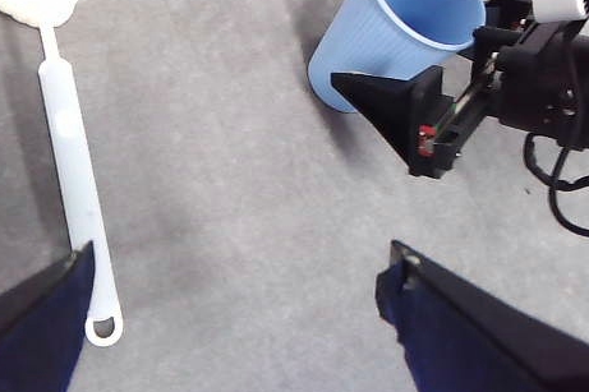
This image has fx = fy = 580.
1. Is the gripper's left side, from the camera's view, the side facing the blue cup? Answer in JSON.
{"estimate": "no"}
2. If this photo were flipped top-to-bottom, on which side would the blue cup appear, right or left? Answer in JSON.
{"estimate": "right"}
